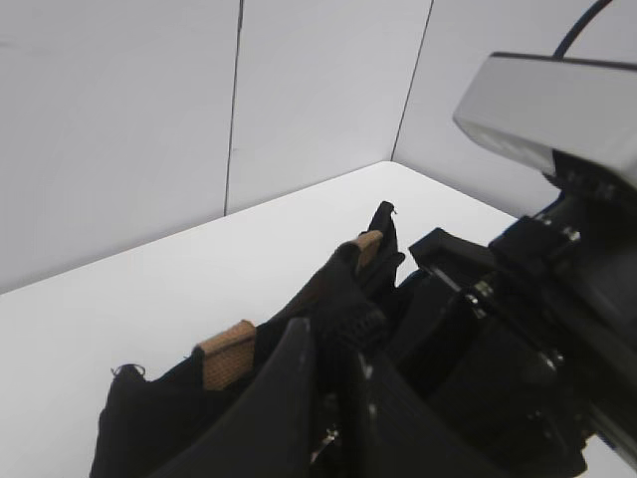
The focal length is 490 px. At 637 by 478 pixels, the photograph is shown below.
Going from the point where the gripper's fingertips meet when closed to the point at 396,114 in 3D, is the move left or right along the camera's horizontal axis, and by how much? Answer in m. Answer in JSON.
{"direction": "right", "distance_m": 0.129}

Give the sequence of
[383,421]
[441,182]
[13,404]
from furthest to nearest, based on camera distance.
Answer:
[441,182]
[13,404]
[383,421]

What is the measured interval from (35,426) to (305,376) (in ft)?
1.16

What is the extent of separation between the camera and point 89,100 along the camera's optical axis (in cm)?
43.6

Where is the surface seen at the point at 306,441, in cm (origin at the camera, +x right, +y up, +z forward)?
(-0.2, -3.1, 7.0)

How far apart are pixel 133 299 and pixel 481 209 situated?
509 mm

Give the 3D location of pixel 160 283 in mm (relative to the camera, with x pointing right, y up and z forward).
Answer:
(-163, -59, 496)

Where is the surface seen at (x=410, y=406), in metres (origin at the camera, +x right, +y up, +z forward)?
(0.014, -0.029, 0.079)

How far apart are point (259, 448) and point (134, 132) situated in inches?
18.45

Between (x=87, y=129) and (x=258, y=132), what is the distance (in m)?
0.22

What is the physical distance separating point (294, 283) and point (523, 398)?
1.281ft

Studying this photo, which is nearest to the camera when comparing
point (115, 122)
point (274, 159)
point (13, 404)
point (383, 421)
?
point (383, 421)

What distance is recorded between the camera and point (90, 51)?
0.42 m

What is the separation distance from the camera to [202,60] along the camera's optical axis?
503 millimetres

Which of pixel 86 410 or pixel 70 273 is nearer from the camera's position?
pixel 86 410

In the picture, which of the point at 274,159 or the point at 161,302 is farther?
the point at 274,159

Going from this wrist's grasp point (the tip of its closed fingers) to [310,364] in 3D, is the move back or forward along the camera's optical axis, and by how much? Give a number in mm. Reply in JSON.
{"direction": "back", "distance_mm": 29}

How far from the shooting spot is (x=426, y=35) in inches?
32.20

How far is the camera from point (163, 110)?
49.6cm

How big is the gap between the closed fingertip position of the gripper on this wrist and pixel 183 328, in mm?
359

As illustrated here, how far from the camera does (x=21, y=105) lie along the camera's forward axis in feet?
1.31

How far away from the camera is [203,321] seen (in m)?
0.46

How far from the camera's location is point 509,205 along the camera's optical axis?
83.2cm

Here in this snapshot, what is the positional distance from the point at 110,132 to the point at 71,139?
0.04 m

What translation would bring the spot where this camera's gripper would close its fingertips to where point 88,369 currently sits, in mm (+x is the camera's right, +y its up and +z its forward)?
(-191, -85, 278)

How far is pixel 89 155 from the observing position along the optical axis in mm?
461

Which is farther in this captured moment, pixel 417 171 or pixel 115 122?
pixel 417 171
